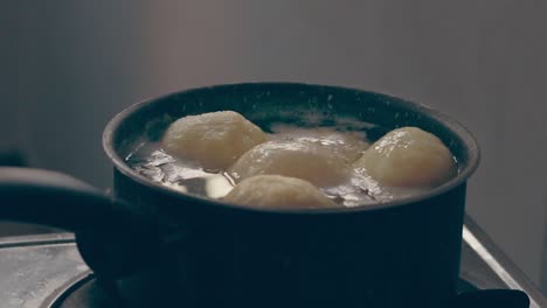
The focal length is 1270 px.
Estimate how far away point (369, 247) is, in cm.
53.6
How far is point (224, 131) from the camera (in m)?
0.630
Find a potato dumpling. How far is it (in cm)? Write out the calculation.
Pixel: (292, 162)
Opposite edges: (240, 159), (348, 167)
Size in the image = √((348 - 240)² + (167 - 159)²) = 108 px
Real size ≈ 5.2 cm
Distance from the camera = focal length × real size / size in the image = 1270 × 5.2 / 108 = 61.1 cm
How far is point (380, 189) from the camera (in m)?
0.616
